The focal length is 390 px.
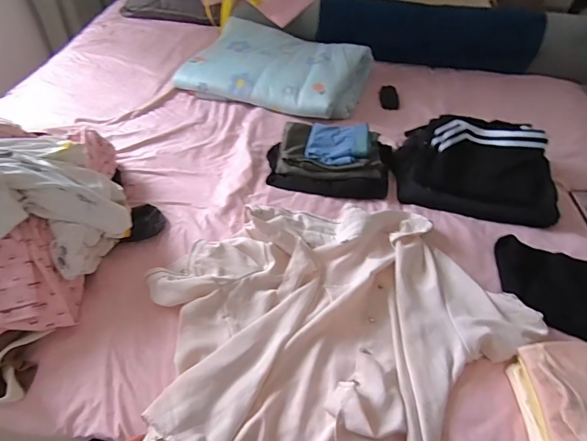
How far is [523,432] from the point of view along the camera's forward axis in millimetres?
571

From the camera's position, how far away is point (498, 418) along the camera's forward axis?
23.07 inches

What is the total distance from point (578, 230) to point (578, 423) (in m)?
0.476

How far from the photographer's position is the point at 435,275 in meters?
0.732

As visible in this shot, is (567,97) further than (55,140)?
Yes

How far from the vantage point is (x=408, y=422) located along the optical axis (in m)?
0.553

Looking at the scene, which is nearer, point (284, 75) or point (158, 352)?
point (158, 352)

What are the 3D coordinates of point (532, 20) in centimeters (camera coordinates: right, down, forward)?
(75.0, -62.6, 134.1)

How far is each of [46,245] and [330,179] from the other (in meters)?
0.589

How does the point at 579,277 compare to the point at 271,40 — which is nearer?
the point at 579,277

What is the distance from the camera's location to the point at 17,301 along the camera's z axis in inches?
22.69

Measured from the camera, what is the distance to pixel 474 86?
130.1cm

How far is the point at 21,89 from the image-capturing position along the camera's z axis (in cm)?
118.6

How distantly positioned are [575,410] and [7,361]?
32.08 inches

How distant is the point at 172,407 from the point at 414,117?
0.976 metres

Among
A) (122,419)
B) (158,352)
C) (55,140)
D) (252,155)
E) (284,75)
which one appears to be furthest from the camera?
(284,75)

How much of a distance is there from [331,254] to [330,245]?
22 mm

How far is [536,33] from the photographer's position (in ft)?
4.411

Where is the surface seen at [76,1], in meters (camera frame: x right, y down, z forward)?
(-1.032, -1.033, 1.852)

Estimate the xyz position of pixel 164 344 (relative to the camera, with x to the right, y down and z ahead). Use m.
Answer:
(-0.215, 0.207, 0.630)

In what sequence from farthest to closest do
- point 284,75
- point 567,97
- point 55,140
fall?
point 567,97 > point 284,75 > point 55,140

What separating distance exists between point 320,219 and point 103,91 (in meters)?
0.814

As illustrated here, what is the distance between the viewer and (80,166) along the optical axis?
0.713 meters
